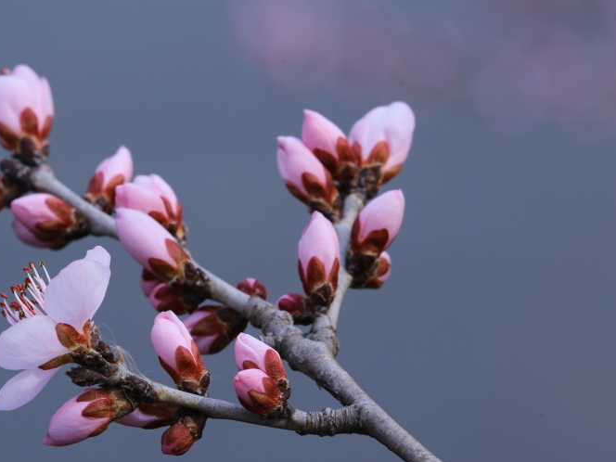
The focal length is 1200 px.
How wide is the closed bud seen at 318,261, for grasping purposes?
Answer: 0.7 cm
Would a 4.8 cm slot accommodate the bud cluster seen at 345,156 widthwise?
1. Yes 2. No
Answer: 1.
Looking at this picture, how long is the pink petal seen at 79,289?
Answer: 1.3 cm
